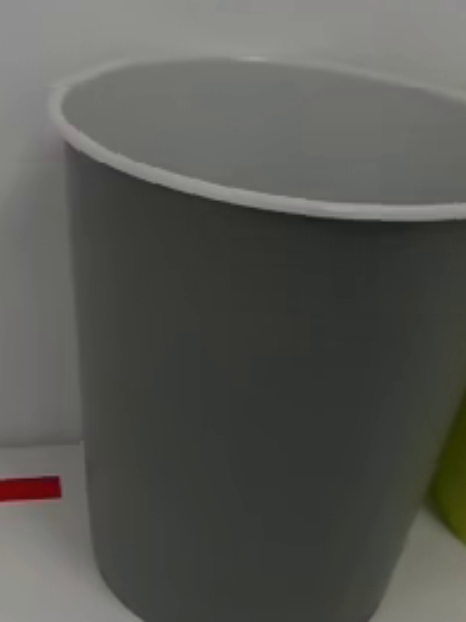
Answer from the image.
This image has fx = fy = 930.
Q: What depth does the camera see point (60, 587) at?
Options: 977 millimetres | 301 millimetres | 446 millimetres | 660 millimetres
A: 446 millimetres
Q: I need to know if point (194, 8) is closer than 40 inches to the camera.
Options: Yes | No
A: Yes
